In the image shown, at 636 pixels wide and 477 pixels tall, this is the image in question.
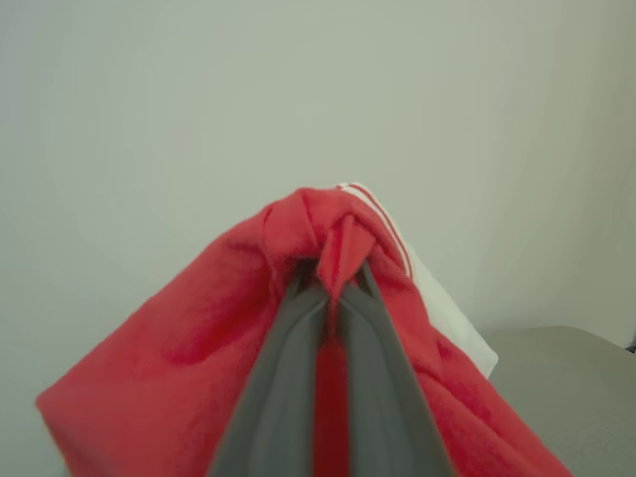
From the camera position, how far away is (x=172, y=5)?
396mm

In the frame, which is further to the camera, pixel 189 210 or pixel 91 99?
pixel 189 210

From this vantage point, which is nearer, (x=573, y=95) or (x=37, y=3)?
(x=37, y=3)

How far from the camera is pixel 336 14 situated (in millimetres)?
451

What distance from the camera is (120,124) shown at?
0.431 m

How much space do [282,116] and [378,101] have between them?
144 millimetres

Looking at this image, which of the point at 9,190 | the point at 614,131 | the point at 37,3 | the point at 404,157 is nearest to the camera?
the point at 37,3

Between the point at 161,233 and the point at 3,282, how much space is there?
0.217m

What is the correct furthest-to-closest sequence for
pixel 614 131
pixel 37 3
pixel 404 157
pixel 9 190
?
pixel 614 131 > pixel 404 157 > pixel 9 190 > pixel 37 3

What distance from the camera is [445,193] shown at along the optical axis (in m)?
0.610

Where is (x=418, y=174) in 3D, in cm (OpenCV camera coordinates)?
(16.5, -10.4, 58.0)

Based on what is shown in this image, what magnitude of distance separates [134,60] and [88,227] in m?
0.225

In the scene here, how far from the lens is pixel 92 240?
1.559 feet

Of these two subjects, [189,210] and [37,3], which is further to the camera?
[189,210]

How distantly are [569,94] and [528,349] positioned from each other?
1.446 feet

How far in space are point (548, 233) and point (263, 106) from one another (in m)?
0.617

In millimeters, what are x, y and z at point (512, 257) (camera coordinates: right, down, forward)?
(389, 38, 709)

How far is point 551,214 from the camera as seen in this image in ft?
2.296

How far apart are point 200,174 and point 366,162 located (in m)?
0.247

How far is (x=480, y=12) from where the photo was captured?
0.499m

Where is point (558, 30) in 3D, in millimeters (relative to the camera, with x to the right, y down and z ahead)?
(374, -322, 534)

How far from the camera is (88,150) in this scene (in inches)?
17.02

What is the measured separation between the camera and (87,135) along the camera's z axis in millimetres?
425
